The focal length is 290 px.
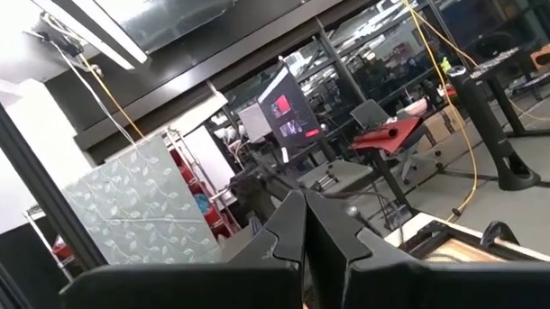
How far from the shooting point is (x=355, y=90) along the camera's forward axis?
142.97 inches

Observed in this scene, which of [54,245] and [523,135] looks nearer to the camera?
[54,245]

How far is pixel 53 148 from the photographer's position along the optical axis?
9.711ft

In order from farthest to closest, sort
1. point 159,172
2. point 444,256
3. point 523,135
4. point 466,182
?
point 523,135 → point 466,182 → point 159,172 → point 444,256

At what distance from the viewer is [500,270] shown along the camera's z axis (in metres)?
0.034

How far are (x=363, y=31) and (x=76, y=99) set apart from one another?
11.496 ft

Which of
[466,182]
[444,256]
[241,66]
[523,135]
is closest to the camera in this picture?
[444,256]

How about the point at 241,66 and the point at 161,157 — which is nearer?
the point at 161,157

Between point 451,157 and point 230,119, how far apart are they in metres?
2.561

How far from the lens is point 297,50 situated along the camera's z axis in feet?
11.816

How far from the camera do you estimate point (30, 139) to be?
2.796 metres

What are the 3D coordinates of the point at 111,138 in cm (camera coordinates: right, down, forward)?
(-186.1, -18.5, 333.6)

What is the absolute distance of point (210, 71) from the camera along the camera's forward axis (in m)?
3.456

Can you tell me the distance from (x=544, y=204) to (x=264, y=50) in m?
2.988

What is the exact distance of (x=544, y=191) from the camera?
1904 millimetres

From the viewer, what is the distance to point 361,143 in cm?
269.3

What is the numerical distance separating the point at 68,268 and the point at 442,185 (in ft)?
10.692

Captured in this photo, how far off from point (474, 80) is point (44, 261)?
12.119 feet

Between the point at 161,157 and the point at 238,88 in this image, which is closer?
the point at 161,157

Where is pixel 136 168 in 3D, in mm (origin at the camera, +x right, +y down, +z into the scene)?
(-1022, 99, 2170)

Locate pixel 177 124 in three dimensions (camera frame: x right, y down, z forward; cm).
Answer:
(-114.8, -35.0, 344.4)

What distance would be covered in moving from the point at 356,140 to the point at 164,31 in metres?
2.340

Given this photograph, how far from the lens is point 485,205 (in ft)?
6.932
